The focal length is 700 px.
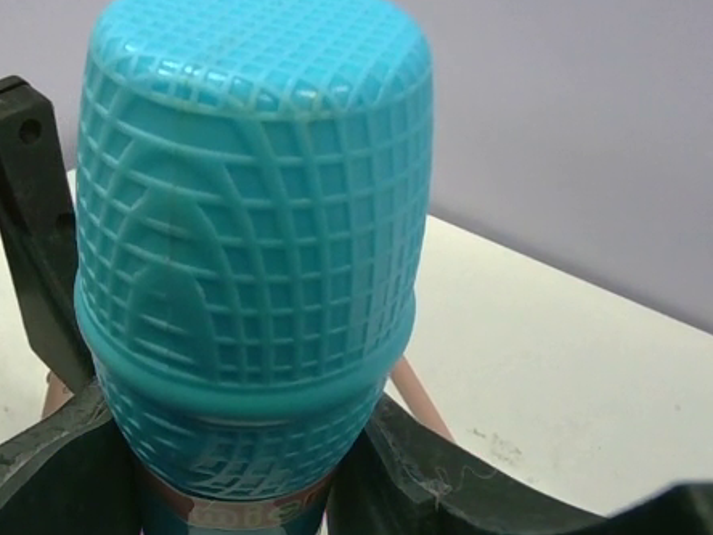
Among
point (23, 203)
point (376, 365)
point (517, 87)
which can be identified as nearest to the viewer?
point (376, 365)

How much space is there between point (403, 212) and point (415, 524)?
0.03 meters

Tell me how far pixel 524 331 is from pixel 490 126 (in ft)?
0.62

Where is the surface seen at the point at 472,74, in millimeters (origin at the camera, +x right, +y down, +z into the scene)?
(100, -169, 643)

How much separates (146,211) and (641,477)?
484mm

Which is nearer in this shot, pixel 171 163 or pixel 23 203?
pixel 171 163

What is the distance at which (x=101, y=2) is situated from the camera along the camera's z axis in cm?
79.0

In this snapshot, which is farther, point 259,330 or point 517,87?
point 517,87

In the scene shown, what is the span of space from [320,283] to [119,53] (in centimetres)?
2.9

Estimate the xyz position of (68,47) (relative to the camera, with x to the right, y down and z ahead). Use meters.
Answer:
(-0.333, -0.256, 0.775)

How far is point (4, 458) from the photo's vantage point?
0.282 ft

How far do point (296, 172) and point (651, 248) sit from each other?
59.3 cm

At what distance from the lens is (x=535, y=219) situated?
26.14 inches

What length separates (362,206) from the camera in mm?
68

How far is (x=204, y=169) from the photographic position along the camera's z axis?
6.2 centimetres

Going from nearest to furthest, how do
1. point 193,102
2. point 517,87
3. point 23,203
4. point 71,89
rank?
point 193,102
point 23,203
point 517,87
point 71,89

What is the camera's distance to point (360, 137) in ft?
0.21

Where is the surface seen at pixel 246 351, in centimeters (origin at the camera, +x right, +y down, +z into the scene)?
(-1.2, 0.9, 7.2)

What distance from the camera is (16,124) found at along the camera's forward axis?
0.20 m

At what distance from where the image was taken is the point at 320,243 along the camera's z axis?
0.07 m

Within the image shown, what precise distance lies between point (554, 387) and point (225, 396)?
1.634 feet

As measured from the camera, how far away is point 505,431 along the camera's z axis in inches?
19.96
